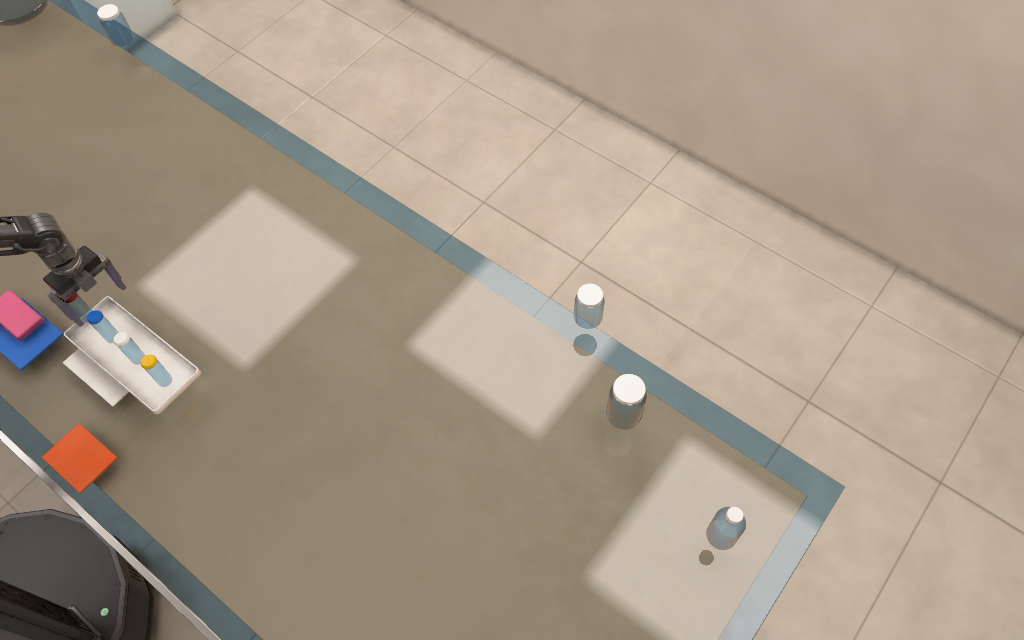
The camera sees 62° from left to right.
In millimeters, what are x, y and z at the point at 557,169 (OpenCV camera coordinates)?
(174, -576, 3249)

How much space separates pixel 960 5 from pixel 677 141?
1.194 meters

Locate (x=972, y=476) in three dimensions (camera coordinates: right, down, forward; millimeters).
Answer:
(1413, 480, 2603)

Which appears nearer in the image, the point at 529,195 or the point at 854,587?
the point at 854,587

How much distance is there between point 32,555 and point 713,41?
8.368ft

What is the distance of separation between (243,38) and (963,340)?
307.0 centimetres

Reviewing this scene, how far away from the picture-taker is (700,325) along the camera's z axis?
2.892m

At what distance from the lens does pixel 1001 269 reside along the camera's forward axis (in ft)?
8.875

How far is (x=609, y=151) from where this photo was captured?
328.7cm

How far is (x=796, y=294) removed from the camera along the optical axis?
9.658ft

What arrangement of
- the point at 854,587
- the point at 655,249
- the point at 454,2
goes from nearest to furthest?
the point at 854,587 < the point at 655,249 < the point at 454,2

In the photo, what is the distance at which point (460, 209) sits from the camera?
3165 mm

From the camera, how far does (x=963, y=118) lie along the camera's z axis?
240.8 centimetres

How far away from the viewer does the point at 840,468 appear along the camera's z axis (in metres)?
2.627

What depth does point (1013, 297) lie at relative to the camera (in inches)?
108.48

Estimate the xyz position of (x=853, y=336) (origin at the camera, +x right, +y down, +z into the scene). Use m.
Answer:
(1.150, 0.056, 2.856)

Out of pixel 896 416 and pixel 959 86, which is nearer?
pixel 959 86

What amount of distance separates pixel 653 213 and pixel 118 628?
2163 millimetres

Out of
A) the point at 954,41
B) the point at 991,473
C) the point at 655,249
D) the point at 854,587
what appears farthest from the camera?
the point at 655,249

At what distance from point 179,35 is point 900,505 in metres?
3.360

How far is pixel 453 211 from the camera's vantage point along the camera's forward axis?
124.47 inches

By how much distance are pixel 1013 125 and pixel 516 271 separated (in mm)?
1569

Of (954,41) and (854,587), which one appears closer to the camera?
(954,41)
